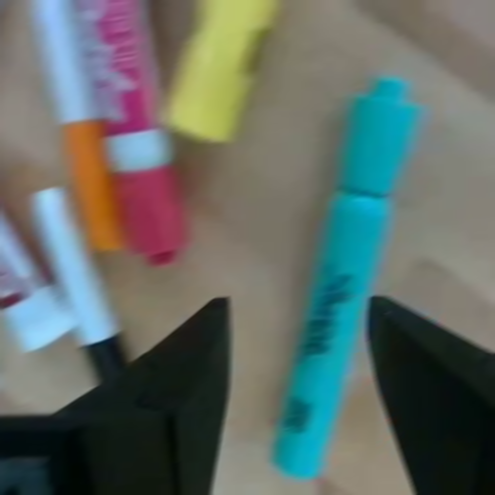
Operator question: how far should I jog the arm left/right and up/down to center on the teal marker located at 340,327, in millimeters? 11 mm to the right, 11 mm down.
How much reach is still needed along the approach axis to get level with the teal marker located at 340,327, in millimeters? 16 mm.
